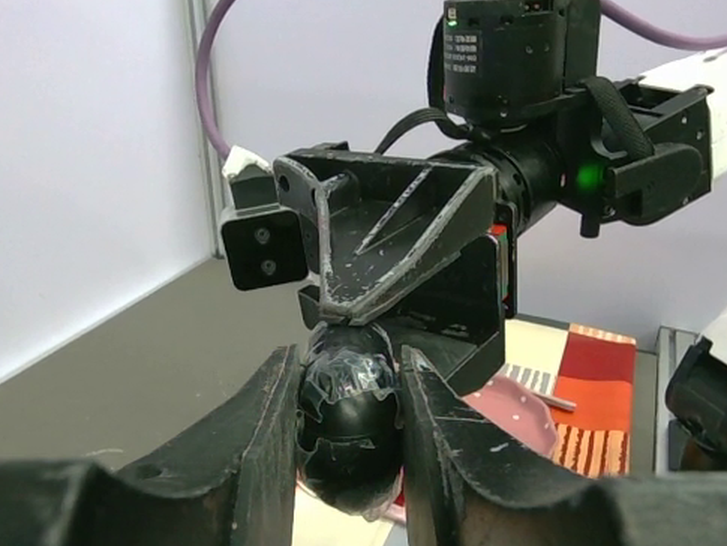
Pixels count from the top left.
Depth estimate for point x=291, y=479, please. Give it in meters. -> 0.128 m
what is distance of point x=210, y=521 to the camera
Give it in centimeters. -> 6.0 cm
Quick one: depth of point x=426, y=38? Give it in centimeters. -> 78.3 cm
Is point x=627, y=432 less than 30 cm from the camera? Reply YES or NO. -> NO
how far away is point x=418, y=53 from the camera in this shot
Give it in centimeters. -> 79.5 cm
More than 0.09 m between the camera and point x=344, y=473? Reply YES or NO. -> YES
